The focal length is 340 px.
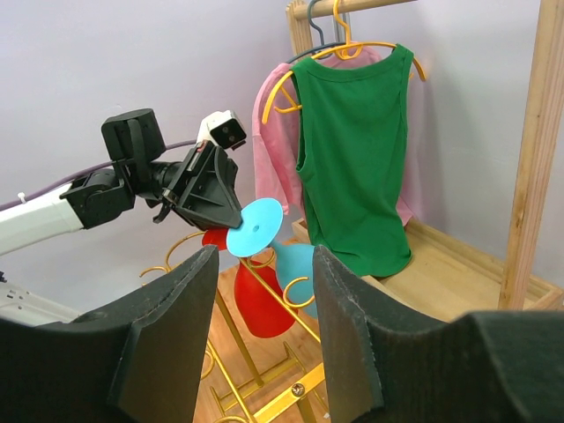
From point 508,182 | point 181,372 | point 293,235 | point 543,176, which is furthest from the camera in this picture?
point 293,235

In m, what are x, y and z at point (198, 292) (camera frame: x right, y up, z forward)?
(-0.027, -0.028, 0.114)

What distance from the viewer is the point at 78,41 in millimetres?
663

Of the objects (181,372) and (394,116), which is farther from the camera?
(394,116)

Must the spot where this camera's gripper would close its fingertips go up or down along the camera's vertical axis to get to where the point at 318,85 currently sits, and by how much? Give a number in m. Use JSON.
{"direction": "up", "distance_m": 0.242}

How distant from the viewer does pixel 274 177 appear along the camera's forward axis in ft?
2.342

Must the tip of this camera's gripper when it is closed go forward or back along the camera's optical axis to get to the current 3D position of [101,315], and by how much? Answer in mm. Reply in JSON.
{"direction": "back", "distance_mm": 74}

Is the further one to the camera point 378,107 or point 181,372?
point 378,107

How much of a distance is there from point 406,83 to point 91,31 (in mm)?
641

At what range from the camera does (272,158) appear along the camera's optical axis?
69.7cm

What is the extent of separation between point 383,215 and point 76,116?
71.6cm

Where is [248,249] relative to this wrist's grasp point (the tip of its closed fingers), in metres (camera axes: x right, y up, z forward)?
(-0.025, -0.022, 0.203)

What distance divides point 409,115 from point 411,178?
6.58 inches

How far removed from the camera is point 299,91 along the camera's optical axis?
0.607 meters

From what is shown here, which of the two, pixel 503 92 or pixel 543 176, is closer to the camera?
pixel 543 176

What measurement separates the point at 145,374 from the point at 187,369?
0.110 ft

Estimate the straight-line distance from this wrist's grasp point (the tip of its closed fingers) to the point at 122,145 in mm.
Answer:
367

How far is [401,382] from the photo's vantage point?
54mm

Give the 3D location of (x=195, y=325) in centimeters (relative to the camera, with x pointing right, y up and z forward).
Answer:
(-2.7, -3.7, 10.9)

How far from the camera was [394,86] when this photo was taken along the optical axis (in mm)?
694

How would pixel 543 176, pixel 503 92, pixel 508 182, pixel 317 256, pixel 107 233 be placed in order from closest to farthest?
pixel 317 256 → pixel 543 176 → pixel 503 92 → pixel 508 182 → pixel 107 233

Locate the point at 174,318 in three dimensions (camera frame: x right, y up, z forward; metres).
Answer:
(-0.027, -0.028, 0.088)

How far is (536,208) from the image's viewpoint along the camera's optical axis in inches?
17.99

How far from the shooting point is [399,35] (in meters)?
0.757

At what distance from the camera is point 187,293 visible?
100mm

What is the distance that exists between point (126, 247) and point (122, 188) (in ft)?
1.496

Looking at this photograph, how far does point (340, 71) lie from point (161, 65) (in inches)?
15.41
